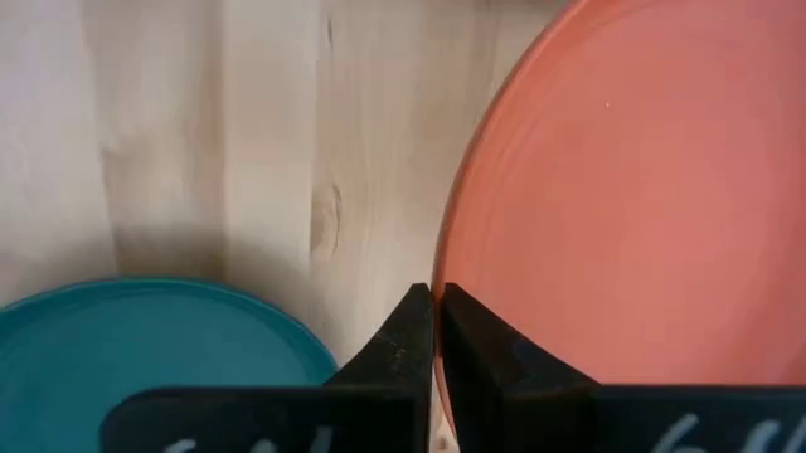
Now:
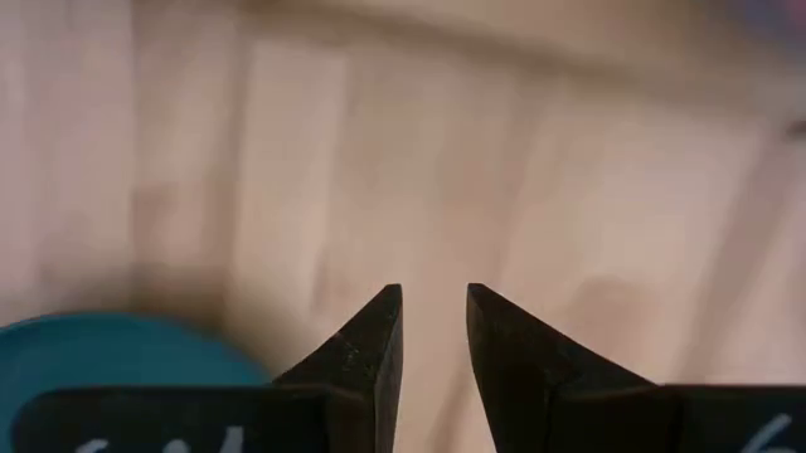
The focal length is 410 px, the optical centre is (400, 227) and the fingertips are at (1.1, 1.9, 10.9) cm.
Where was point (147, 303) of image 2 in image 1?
[137, 263]
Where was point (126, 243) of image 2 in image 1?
[100, 204]
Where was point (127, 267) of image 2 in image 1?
[106, 228]
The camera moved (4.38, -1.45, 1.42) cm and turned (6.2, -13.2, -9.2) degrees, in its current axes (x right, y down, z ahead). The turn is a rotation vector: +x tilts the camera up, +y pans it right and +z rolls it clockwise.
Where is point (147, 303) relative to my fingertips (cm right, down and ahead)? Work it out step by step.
In image 1: (137, 263)
Lens distortion: small
With the camera's turn undone = (137, 263) rotated by (-6.2, 13.2, 9.2) degrees = (248, 270)
Disparity in x = 248 - 147 = 101 px
Pixels from centre = 248 - 400 = -152 px
Depth = (focal length · move right - pixels from centre · move ahead) / disparity = (410 · 4.38 - (-152) · 1.42) / 101 = (1795.8 - (-215.84)) / 101 = 2011.64 / 101 = 19.9 cm
Right of the camera ≈ -12.4 cm
Down from the camera ≈ 3.8 cm
Offset = (right, down, depth) - fingertips = (-12.4, 3.8, 19.9) - (1.1, 1.9, 10.9) = (-13.5, 1.9, 9.0) cm
If I closed now, would that point be between the fingertips? no
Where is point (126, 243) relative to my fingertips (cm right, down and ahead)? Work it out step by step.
In image 1: (100, 204)
Lens distortion: small
With the camera's turn undone = (100, 204) rotated by (-6.2, 13.2, 9.2) degrees = (230, 214)
Disparity in x = 230 - 126 = 104 px
Pixels from centre = 230 - 400 = -170 px
Depth = (focal length · move right - pixels from centre · move ahead) / disparity = (410 · 4.38 - (-170) · 1.42) / 104 = (1795.8 - (-241.4)) / 104 = 2037.2 / 104 = 19.6 cm
Right of the camera = (x - centre x) · depth / focal length = (126 - 400) · 19.6 / 410 = -13.1 cm
Down from the camera = (y - centre y) · depth / focal length = (243 - 227) · 19.6 / 410 = 0.8 cm
Offset = (right, down, depth) - fingertips = (-13.1, 0.8, 19.6) - (1.1, 1.9, 10.9) = (-14.2, -1.1, 8.7) cm
If I closed now, would that point be between the fingertips? no
